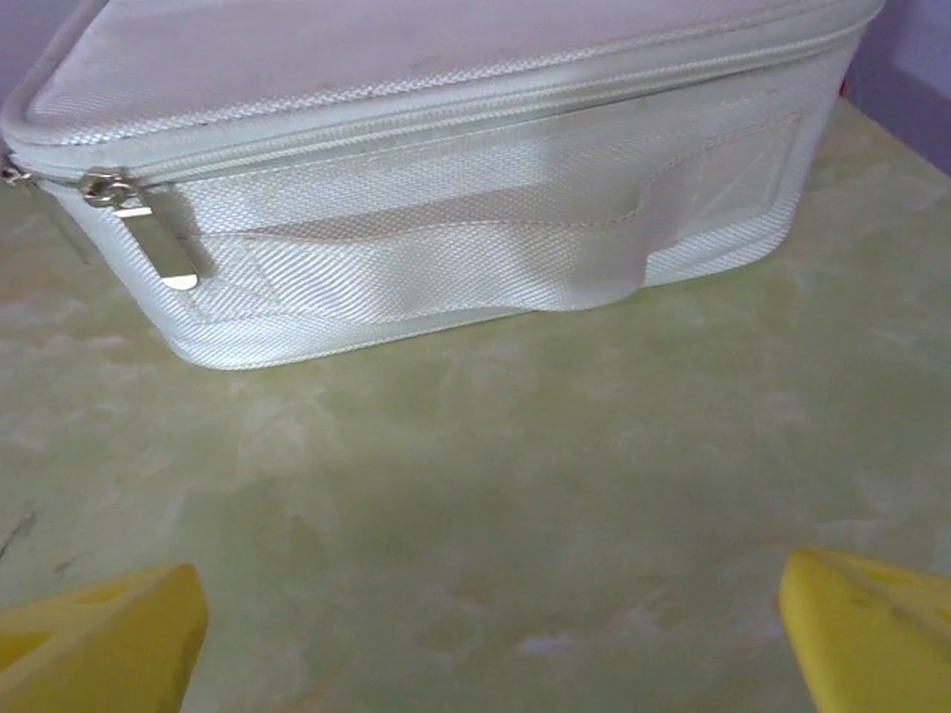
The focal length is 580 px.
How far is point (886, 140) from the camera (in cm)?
26.1
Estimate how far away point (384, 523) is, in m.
0.167
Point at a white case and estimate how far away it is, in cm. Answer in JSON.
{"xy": [335, 177], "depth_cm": 15.1}
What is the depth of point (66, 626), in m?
0.071
